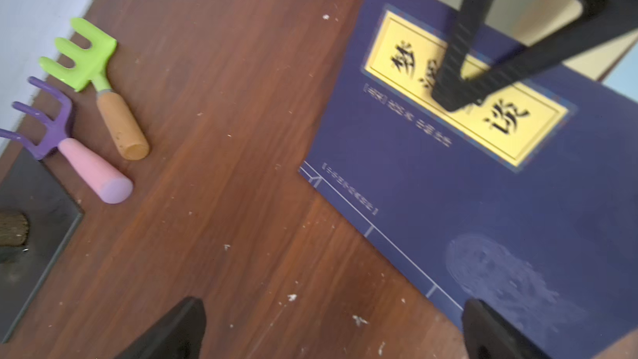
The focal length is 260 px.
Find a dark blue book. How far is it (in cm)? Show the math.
Position in the image: (531, 201)
Endpoints: (444, 313), (569, 69)
Size in pixels = √((569 - 444)² + (313 - 69)²) = 274 px
Actual size ≈ 13.0 cm
Depth = focal length × actual size / size in pixels = 260 × 13.0 / 274 = 12.3 cm
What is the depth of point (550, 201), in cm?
10.9
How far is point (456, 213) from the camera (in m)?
0.136
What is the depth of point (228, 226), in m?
0.215
